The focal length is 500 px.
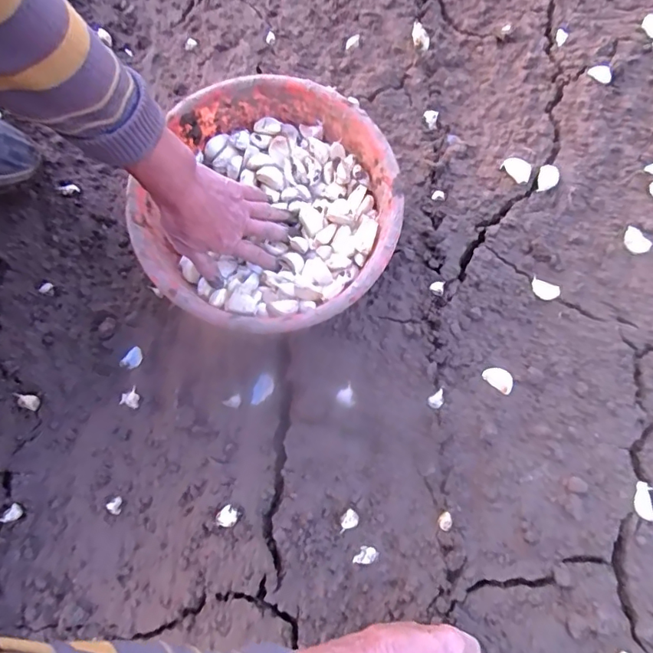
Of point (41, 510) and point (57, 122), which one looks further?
point (41, 510)

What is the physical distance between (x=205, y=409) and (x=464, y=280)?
0.338 m

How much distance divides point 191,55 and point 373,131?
352 mm

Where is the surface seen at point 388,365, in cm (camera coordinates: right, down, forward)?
(7.1, 4.4, 57.4)

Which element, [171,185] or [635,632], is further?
[635,632]

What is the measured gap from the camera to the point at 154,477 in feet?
1.835

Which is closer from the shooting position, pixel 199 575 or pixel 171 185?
pixel 171 185

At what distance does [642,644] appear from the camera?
484 millimetres

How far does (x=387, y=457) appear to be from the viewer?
542 mm

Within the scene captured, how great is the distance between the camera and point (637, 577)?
1.647 feet

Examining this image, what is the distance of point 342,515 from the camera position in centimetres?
53.7

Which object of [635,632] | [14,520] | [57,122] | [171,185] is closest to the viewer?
[57,122]

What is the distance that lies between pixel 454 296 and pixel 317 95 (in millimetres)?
278

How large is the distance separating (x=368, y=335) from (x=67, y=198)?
42.5cm

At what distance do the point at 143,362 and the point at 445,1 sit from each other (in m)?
0.674

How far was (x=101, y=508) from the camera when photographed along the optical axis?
0.559 m

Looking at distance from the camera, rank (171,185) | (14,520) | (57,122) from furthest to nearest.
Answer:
1. (14,520)
2. (171,185)
3. (57,122)

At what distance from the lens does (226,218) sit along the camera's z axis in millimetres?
517

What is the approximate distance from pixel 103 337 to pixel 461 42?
2.099 feet

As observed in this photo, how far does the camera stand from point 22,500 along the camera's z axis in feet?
1.805

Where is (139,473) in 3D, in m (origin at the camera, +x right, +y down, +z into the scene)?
(-0.209, 0.165, 0.564)

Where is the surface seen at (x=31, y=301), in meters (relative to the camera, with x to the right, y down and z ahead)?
(-0.353, -0.030, 0.601)

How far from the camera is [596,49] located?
685mm
